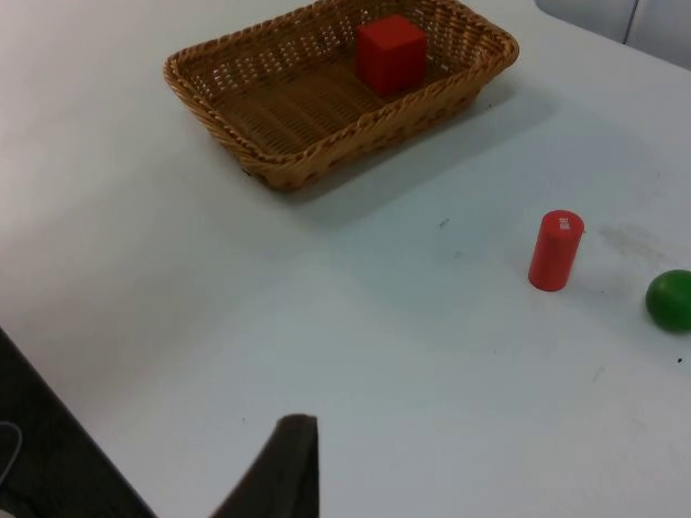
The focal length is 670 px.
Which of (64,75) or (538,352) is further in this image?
(64,75)

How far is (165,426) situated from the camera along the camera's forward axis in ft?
1.443

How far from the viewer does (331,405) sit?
1.470 ft

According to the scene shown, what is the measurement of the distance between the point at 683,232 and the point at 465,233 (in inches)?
6.96

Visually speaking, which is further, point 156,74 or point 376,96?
point 156,74

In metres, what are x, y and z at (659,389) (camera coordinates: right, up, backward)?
(0.211, -0.088, -0.453)

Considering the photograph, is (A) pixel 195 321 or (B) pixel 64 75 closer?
(A) pixel 195 321

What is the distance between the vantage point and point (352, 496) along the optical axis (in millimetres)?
404

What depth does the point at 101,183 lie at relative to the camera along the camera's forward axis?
608 millimetres

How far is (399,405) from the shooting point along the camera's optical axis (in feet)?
1.468

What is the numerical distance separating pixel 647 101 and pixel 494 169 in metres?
0.194

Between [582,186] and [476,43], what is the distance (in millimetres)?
184

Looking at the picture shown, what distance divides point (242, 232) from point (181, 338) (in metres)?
0.114

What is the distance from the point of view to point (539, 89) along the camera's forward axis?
698 mm

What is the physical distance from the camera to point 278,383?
18.12 inches

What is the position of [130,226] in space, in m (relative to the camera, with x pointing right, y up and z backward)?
(-0.182, 0.028, -0.570)

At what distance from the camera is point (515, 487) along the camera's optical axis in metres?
0.407
